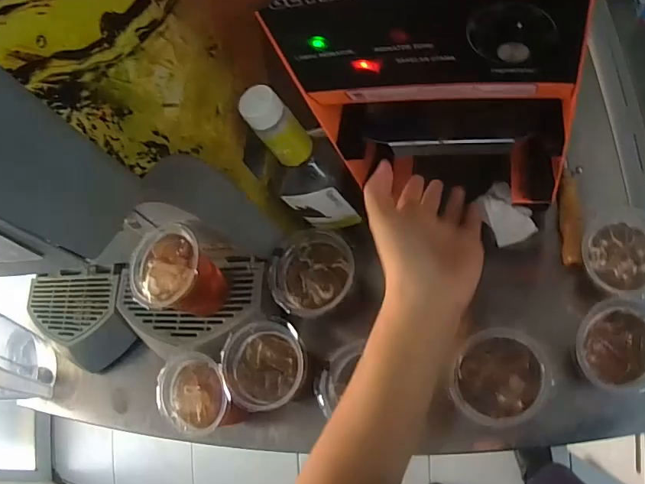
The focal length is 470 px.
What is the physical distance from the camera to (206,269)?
0.484 m

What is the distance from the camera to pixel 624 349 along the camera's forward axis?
35.9 centimetres

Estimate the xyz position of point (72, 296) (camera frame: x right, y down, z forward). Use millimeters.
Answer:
(-386, 81, 638)

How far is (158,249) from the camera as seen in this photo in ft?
1.606

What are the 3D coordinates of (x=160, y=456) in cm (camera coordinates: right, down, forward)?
(-61.7, 73.7, 148.5)

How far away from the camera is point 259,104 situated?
13.57 inches

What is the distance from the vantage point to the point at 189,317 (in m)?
0.553

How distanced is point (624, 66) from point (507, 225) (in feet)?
1.173

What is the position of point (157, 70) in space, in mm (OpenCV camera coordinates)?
(-116, -109, 285)

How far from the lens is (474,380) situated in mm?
390

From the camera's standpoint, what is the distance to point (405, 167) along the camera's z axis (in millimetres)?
541

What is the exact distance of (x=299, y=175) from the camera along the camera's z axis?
436 millimetres

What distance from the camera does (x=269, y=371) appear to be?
0.478 m
